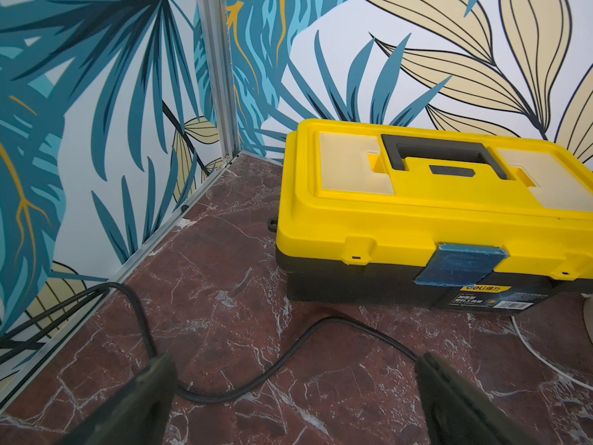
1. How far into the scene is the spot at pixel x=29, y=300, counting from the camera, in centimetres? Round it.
29 cm.
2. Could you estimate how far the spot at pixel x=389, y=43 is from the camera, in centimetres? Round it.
35 cm.
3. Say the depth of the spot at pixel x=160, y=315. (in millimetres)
312 mm.
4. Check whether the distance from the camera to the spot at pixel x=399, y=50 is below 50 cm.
Yes.
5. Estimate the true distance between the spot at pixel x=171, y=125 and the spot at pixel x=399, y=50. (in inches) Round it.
14 in.
